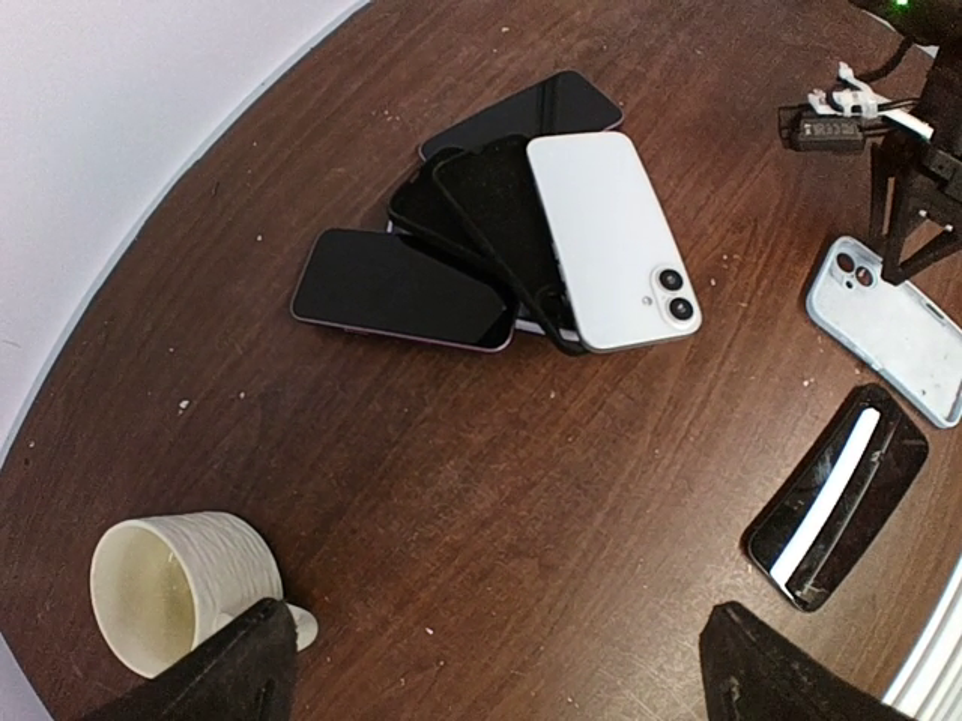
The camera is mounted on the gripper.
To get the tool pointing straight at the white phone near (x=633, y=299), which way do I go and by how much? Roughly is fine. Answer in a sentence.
Go 71 mm right and 17 mm up.
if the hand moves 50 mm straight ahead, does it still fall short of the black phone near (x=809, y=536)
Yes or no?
Yes
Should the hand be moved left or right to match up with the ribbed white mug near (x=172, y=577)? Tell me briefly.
Left for the ribbed white mug near (x=172, y=577).
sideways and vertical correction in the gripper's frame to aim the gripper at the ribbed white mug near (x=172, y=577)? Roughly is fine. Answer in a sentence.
You'd move 225 mm left and 156 mm down.
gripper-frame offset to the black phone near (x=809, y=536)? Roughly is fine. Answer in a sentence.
Shift 189 mm right, 108 mm down and 133 mm forward.
